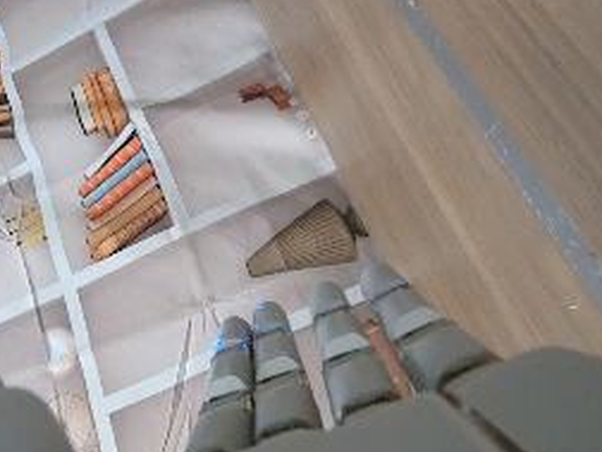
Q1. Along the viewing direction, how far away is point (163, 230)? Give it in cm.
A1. It's about 62.3 centimeters away.

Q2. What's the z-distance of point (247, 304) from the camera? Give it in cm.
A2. Close to 57.5 centimeters.

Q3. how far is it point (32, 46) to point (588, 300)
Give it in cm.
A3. Best guess: 77.6 centimeters.

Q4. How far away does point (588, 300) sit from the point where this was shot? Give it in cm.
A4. I'd estimate 30.4 centimeters.

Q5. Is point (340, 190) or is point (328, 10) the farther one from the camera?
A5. I think point (340, 190).

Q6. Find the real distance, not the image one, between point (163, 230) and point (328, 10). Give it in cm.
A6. Roughly 28.2 centimeters.

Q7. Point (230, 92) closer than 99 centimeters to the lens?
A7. Yep.

